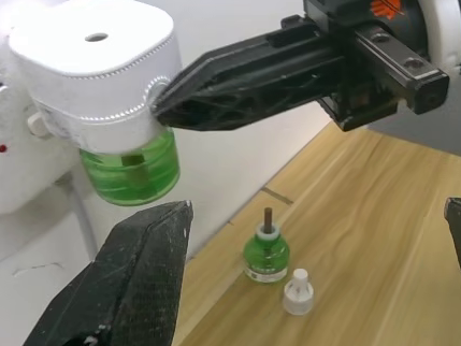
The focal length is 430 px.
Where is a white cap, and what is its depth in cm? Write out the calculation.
Position in the image: (297, 293)
Endpoints: (284, 291), (313, 291)
Size in the image = 313 - 284 = 29 px
True size ~ 2.5 cm
Distance from the camera = focal length * true size / size in the image = 430 * 2.5 / 29 = 37.1 cm
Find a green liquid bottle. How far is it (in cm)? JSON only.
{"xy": [129, 162], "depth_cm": 17.7}
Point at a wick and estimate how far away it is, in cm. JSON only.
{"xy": [269, 217], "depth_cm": 37.7}
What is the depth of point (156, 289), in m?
0.074
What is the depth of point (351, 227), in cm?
47.5
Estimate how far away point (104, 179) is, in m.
0.185
